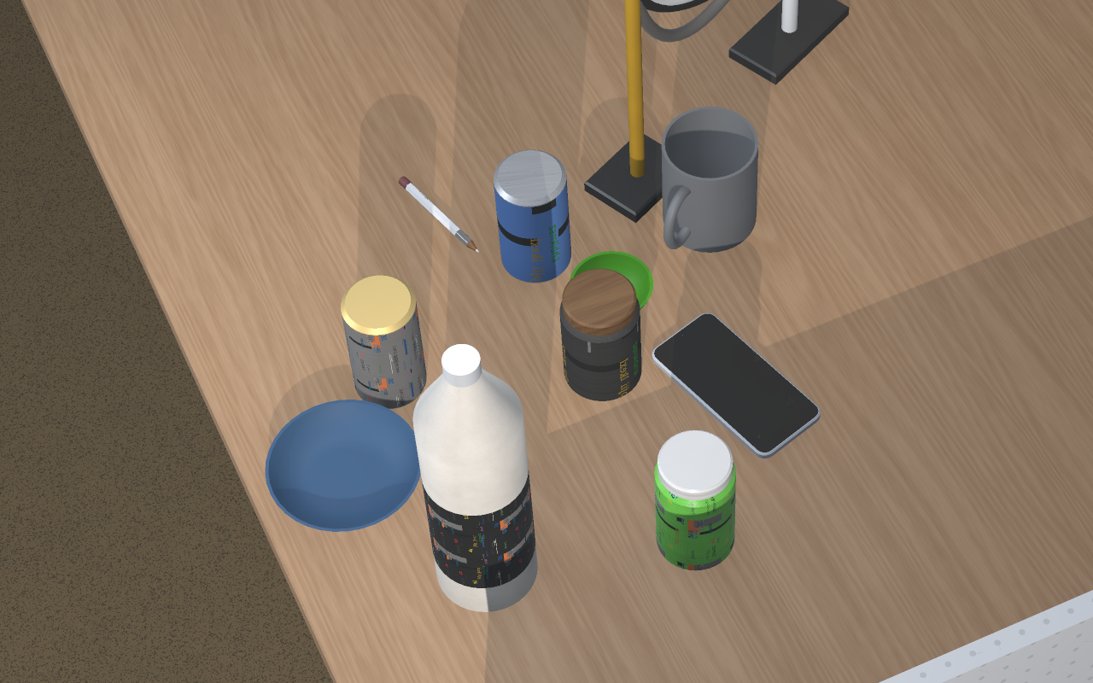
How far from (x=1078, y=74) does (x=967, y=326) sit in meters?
0.33

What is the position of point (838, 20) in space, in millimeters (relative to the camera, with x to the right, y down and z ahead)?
(289, -319, 2650)

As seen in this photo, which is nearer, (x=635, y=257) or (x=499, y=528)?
(x=499, y=528)

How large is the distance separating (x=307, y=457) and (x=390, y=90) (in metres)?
0.44

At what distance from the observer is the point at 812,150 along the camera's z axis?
8.421ft

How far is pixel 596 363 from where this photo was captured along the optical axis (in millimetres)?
2353

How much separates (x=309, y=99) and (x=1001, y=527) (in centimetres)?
81.1

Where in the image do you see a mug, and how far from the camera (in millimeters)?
(704, 201), 2439 millimeters

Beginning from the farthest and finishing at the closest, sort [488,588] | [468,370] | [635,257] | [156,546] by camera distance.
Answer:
[156,546]
[635,257]
[488,588]
[468,370]

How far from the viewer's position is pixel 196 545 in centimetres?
330.3

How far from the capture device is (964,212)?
2514 millimetres

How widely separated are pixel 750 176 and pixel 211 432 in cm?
117.2

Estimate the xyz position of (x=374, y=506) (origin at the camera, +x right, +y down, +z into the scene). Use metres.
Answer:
(-0.151, 0.145, 2.347)

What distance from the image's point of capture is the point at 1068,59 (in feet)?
8.59

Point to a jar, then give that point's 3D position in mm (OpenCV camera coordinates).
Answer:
(695,500), at (123, 132, 2210)

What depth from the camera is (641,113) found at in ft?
8.09

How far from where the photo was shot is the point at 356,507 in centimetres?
234.8

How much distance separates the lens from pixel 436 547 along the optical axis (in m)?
2.24

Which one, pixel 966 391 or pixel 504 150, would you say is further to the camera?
pixel 504 150
